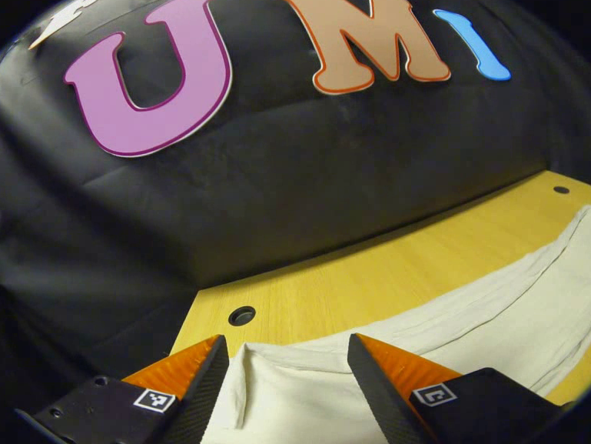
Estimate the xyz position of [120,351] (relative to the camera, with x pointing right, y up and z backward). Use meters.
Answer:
(-0.420, -0.346, -0.398)

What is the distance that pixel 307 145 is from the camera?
13.46 inches

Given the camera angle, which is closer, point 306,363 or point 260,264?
point 306,363

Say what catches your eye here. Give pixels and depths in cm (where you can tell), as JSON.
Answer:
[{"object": "trousers", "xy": [491, 333]}, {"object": "black booth wall", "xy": [257, 181], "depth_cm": 36.1}, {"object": "wooden table", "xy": [350, 274], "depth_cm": 40.1}]

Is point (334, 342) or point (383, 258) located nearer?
point (334, 342)

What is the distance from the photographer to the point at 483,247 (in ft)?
1.04

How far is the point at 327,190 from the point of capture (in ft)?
1.26

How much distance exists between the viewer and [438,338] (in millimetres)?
199

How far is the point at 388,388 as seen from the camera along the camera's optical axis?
0.240 ft

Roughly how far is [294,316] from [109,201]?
0.37 m

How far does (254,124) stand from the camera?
31.5cm

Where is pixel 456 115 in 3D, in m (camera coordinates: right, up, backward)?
(0.305, 0.232, -0.352)

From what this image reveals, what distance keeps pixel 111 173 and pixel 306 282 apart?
1.297ft

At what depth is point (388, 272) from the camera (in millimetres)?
368

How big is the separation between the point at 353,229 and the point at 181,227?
30.0 cm

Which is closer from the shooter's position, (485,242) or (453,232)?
(485,242)

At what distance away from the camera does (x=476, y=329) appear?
18.3 cm

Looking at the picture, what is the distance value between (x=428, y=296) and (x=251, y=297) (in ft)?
0.99
